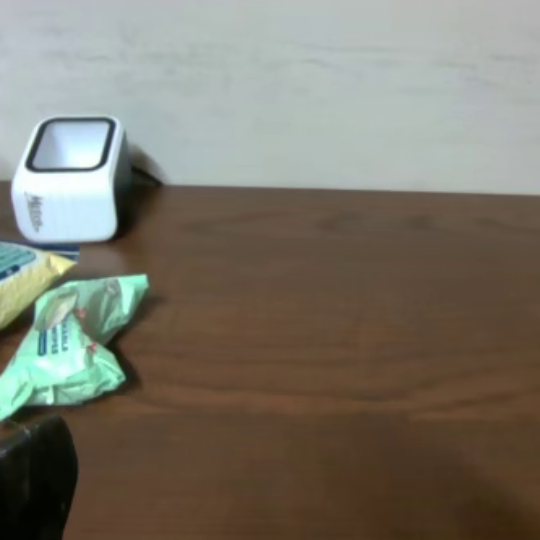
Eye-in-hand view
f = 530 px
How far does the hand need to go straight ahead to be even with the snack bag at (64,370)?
about 0.178 m
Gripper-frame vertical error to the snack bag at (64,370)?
0.107 m down
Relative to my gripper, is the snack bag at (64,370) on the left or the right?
left
